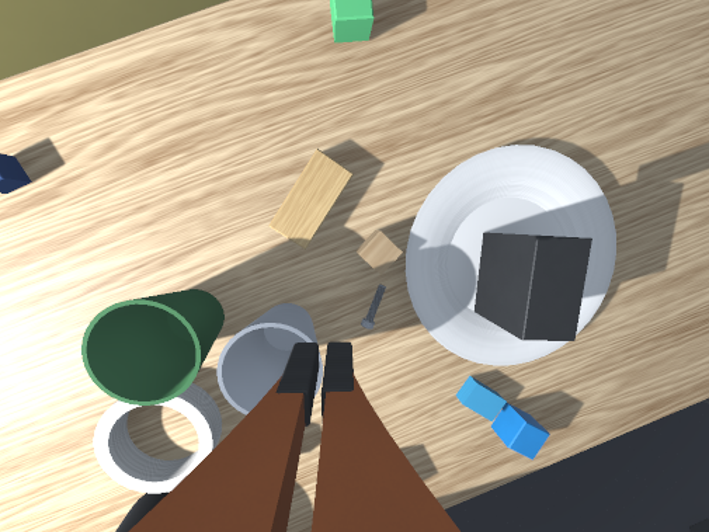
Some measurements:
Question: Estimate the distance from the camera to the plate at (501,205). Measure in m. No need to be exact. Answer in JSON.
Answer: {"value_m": 0.27}

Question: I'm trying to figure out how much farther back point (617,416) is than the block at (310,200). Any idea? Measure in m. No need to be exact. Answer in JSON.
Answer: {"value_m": 0.09}

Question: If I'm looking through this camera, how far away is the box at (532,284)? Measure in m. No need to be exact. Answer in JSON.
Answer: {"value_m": 0.21}

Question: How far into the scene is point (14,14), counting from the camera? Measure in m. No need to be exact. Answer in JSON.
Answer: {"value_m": 0.40}

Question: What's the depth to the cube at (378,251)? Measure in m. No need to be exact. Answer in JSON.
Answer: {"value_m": 0.24}

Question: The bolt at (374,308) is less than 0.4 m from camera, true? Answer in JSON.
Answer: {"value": true}

